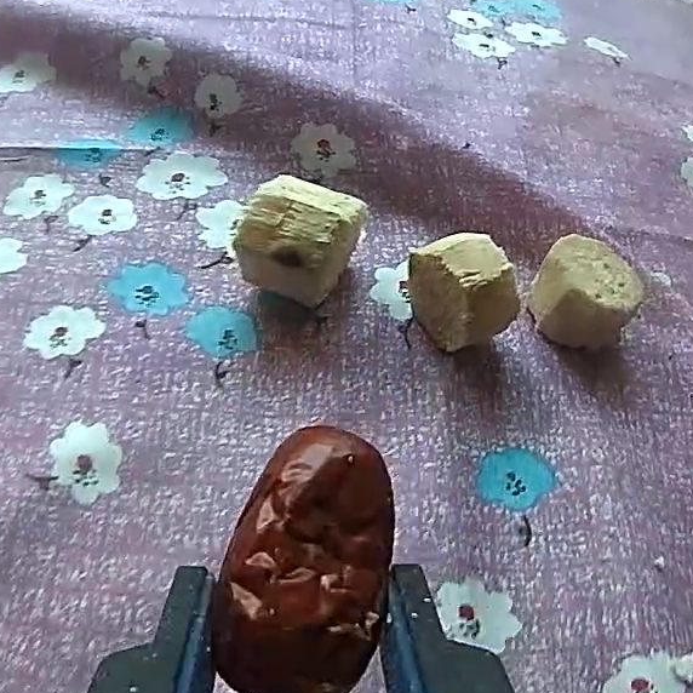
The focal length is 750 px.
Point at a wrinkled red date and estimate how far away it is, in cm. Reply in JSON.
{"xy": [298, 595], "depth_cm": 10.3}
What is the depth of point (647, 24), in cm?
32.6
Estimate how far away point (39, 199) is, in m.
0.221
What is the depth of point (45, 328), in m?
0.195
